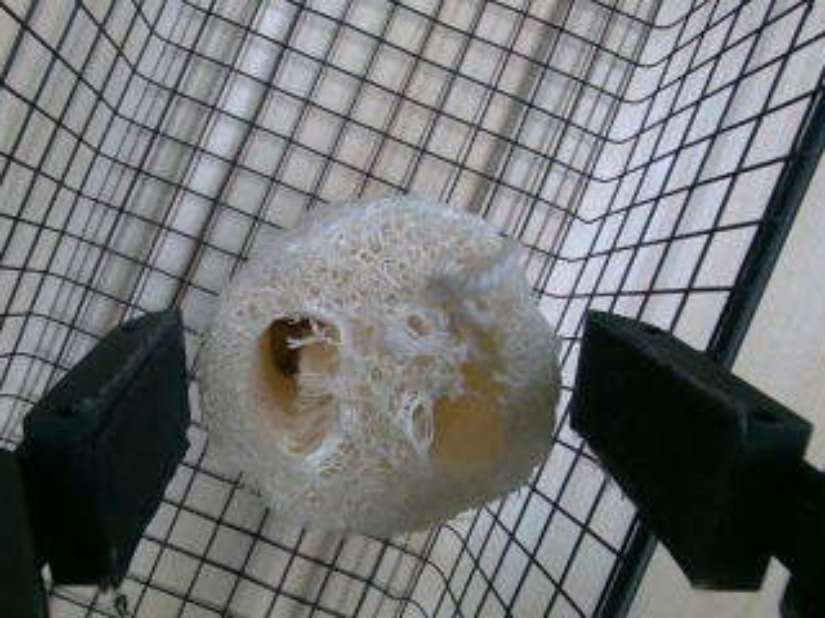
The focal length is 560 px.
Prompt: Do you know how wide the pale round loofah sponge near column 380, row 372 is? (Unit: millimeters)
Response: I'd put it at 56 millimeters.

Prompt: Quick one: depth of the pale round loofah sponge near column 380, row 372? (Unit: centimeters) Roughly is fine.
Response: Around 9 centimeters.

